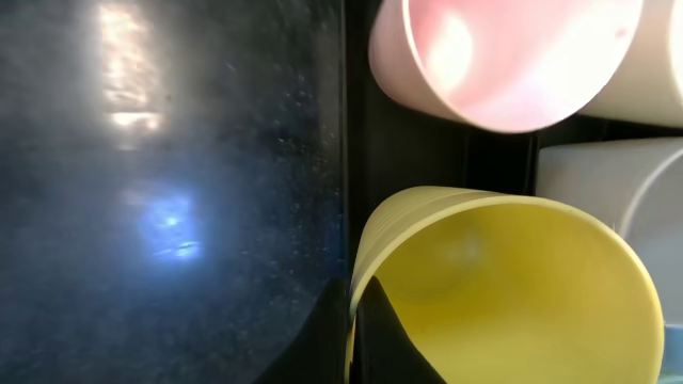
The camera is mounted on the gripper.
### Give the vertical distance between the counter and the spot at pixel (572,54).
About 3.2 inches

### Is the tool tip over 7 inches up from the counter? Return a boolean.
False

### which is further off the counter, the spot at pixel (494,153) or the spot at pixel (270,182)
The spot at pixel (494,153)

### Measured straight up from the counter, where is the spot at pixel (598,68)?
About 3.6 inches

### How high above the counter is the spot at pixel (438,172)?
About 0.0 inches

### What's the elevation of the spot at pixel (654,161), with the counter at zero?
About 3.3 inches

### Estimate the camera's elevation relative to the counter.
About 7.3 inches

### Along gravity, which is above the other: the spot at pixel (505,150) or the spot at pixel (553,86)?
The spot at pixel (553,86)

